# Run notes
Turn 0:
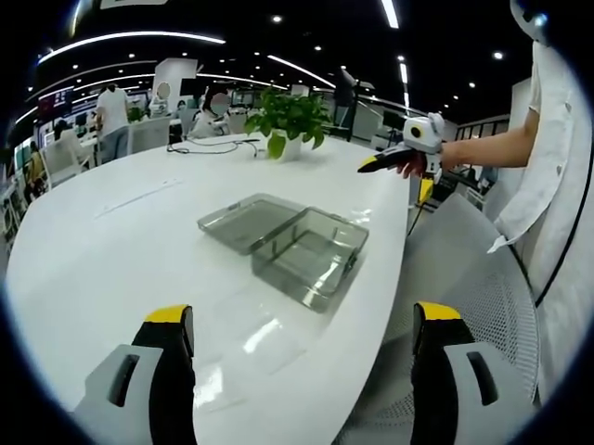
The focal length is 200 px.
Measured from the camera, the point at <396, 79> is 339.6 centimetres away.
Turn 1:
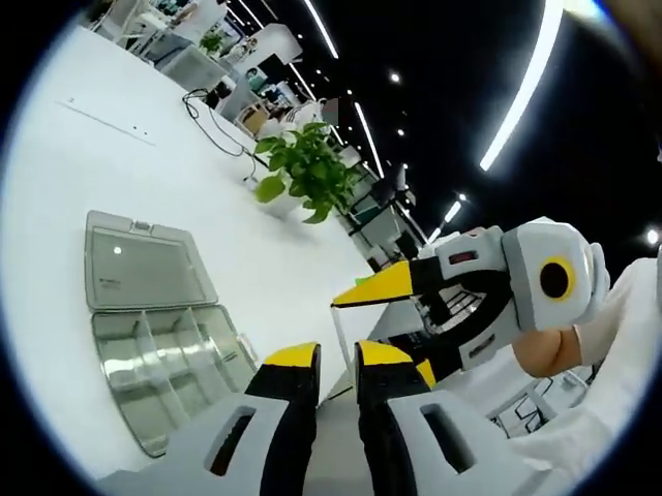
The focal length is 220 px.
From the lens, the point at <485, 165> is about 226.0 centimetres away.
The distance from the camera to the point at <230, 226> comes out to 41.5 centimetres.
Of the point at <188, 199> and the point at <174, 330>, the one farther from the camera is the point at <188, 199>.
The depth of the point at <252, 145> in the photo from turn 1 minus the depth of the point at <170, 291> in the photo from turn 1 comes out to 82.3 centimetres.
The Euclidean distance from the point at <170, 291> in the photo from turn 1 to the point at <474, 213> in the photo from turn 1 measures 468.2 centimetres.
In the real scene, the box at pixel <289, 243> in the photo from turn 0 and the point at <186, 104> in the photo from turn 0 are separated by 399.6 centimetres, point to point.
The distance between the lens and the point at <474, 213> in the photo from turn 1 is 373.2 centimetres.
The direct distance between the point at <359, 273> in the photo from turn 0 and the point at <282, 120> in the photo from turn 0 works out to 59.4 centimetres.
